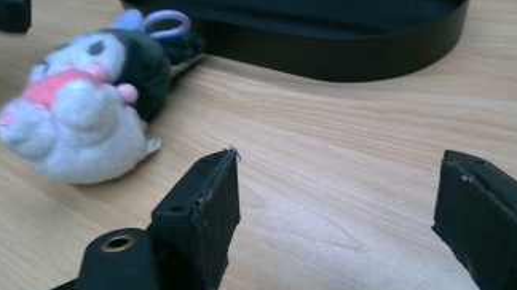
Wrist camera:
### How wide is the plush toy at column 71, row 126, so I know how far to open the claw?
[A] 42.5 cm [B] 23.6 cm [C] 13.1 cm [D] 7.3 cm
[D]

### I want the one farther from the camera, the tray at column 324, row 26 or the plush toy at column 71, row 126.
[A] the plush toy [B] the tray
[B]

